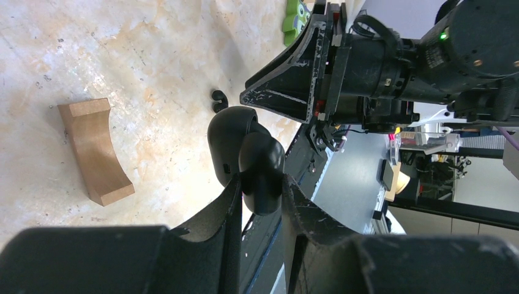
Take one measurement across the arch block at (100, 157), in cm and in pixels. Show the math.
True span: about 7.5 cm
Edges: (82, 101), (115, 201)
Apparent span = sqrt((115 - 82)^2 + (201 - 101)^2) = 105 px
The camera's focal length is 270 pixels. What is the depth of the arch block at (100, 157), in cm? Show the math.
Depth = focal length * true span / apparent span = 270 * 7.5 / 105 = 19.3 cm
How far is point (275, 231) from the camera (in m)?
0.409
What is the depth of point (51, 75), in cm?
18.0
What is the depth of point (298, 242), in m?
0.081
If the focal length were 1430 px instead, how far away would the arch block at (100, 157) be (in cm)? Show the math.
Depth = focal length * true span / apparent span = 1430 * 7.5 / 105 = 102.1 cm
